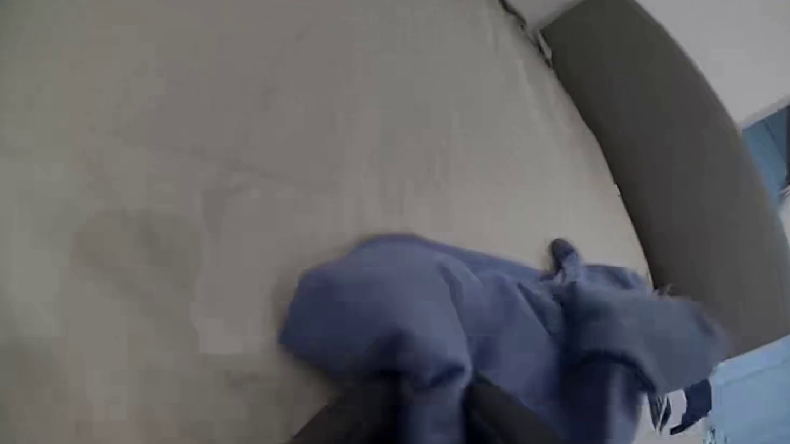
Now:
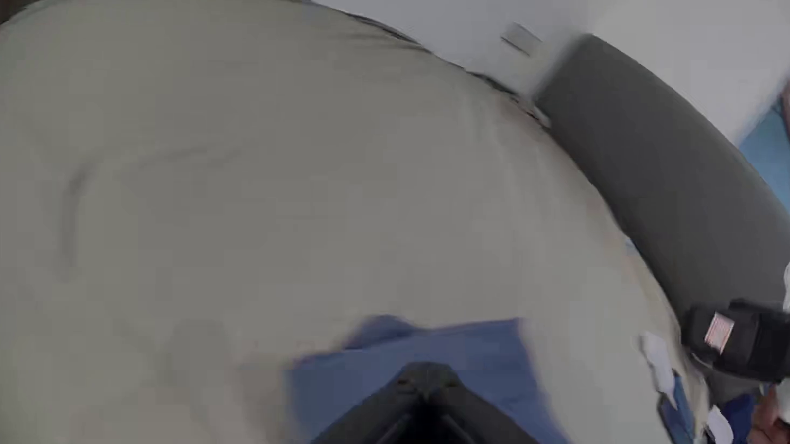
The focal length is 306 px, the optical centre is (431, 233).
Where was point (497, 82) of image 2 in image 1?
[507, 2]
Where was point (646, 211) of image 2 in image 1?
[639, 173]
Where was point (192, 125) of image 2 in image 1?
out of view
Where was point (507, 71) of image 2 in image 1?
out of view
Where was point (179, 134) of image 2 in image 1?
out of view
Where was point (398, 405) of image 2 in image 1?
on the gripper
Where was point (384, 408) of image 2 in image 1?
on the gripper
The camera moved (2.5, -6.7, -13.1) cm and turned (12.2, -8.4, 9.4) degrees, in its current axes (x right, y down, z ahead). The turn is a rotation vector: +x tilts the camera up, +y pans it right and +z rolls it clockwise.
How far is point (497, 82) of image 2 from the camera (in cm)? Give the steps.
Same point in image 1: (507, 2)
Lens distortion: too large to triangulate
Depth ≈ 126.7 cm
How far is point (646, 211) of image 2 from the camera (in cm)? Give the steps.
Same point in image 1: (639, 173)
Lens distortion: too large to triangulate
Depth ≈ 92.9 cm
